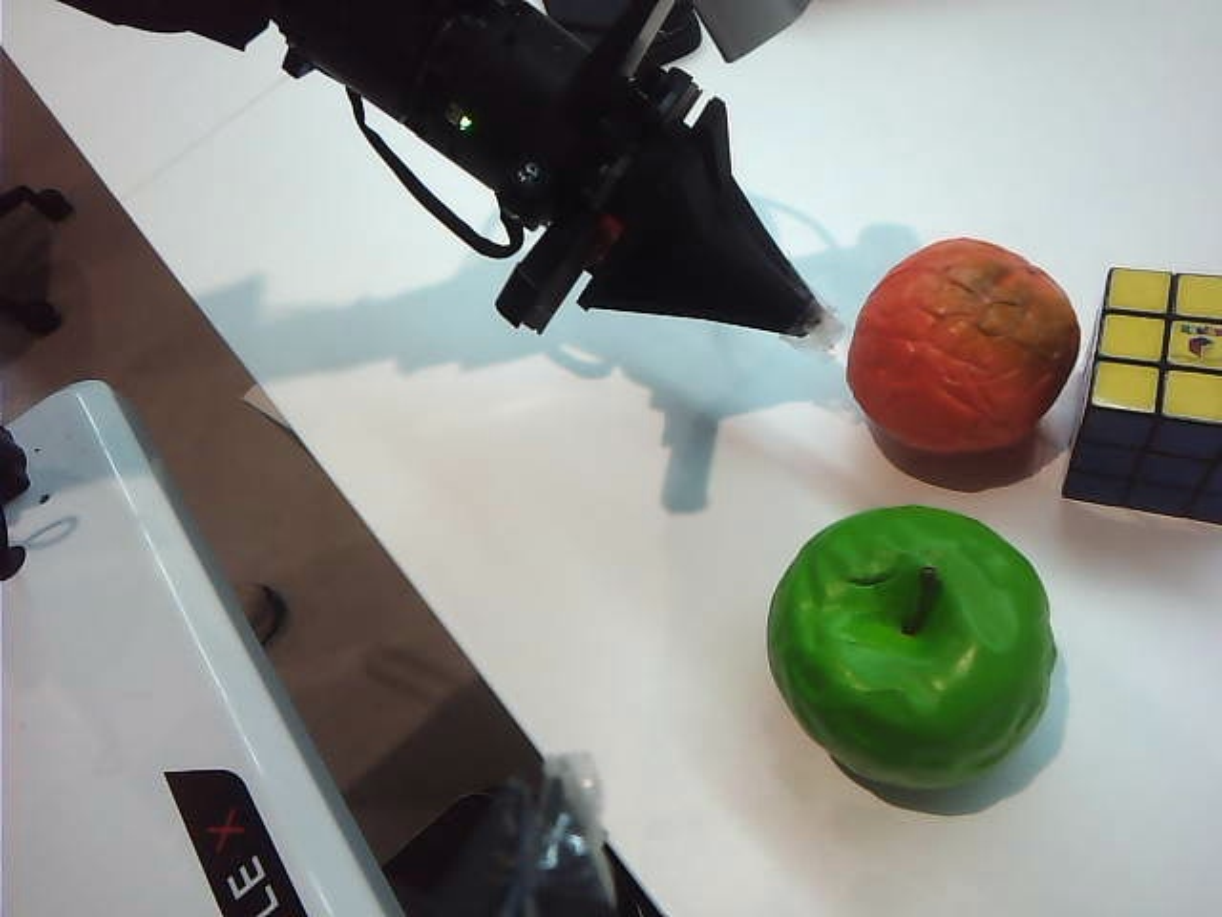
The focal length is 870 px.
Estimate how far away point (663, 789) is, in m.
0.297
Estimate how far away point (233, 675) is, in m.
0.380
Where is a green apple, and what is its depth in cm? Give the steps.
Position in the image: (915, 640)
Endpoints: (816, 742), (1010, 547)
Size in the image = sqrt((1010 - 816)^2 + (742 - 547)^2) = 275 px
True size: about 7.7 cm
Depth = focal length * true size / size in the image = 870 * 7.7 / 275 = 24.4 cm
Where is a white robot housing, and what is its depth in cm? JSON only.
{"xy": [115, 669], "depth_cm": 39.6}
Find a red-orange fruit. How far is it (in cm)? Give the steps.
Position in the image: (959, 344)
Endpoints: (900, 444), (1019, 257)
Size in the image = sqrt((1019 - 900)^2 + (444 - 257)^2) = 222 px
True size: about 7.2 cm
Depth = focal length * true size / size in the image = 870 * 7.2 / 222 = 28.2 cm
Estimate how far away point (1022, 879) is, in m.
0.256
